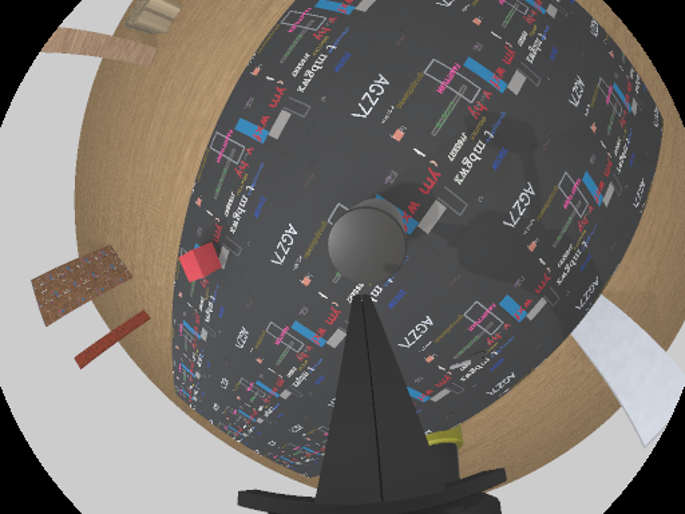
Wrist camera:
> how far is the key seen at x=474, y=360 from the cylinder seen at x=368, y=242 in real life
(1) 22.8 centimeters
(2) 43.6 centimeters
(3) 83.6 centimeters
(4) 160.1 centimeters
1
> In this picture, how far from the camera is the key seen at x=474, y=360?
(1) 23.6 centimeters
(2) 13.6 centimeters
(3) 41.2 centimeters
1
> How much is the distance from the block seen at x=200, y=261 to the spot at pixel x=209, y=130?
(1) 119.3 centimeters
(2) 26.7 centimeters
(3) 252.2 centimeters
(4) 56.4 centimeters
1
> Work out whether the block seen at x=200, y=261 or the cylinder seen at x=368, y=242 is the more distant one.
(1) the cylinder
(2) the block
2
> Depth estimate for the spot at pixel x=229, y=242, please.
(1) 46.3 centimeters
(2) 26.3 centimeters
2
